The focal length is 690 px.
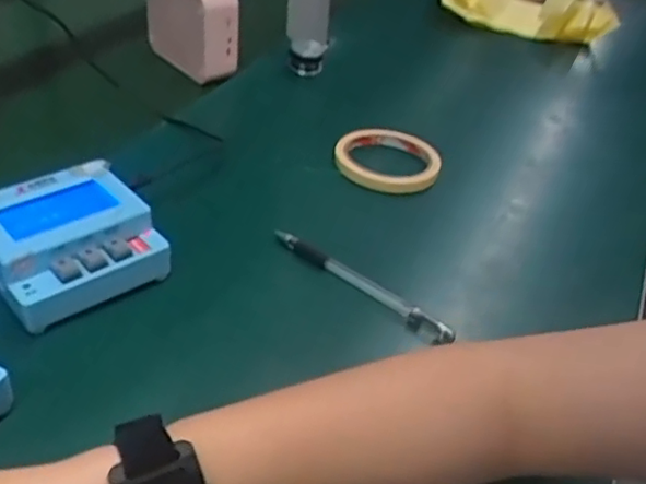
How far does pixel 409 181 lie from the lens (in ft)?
1.95

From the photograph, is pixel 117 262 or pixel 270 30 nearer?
pixel 117 262

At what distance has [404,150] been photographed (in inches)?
26.04

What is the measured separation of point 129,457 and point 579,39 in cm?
85.4

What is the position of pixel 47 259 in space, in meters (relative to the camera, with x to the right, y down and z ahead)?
(-0.172, 0.011, 0.433)

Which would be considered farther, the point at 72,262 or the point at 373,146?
the point at 373,146

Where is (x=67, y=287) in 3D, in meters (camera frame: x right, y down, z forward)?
(-0.158, 0.028, 0.430)

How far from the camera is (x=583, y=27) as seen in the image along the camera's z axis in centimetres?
91.4

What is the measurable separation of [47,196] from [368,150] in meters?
0.30

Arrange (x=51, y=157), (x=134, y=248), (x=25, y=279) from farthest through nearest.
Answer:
(x=51, y=157), (x=134, y=248), (x=25, y=279)

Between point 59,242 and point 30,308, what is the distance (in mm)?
45

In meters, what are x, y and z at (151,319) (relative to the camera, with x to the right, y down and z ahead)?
(-0.154, 0.070, 0.622)

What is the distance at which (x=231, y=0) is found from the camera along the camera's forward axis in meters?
0.73

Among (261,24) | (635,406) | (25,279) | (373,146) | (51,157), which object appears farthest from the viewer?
(261,24)

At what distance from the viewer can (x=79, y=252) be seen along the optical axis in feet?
1.45

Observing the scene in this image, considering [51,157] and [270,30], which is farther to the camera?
[270,30]

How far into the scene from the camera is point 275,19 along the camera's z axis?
3.461 feet

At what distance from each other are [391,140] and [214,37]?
0.23 meters

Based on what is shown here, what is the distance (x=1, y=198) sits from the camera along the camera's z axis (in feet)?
1.52

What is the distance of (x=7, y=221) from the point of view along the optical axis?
448 millimetres

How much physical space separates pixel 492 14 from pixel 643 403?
772 mm

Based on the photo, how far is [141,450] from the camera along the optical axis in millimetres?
285

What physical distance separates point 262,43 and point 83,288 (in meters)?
0.76
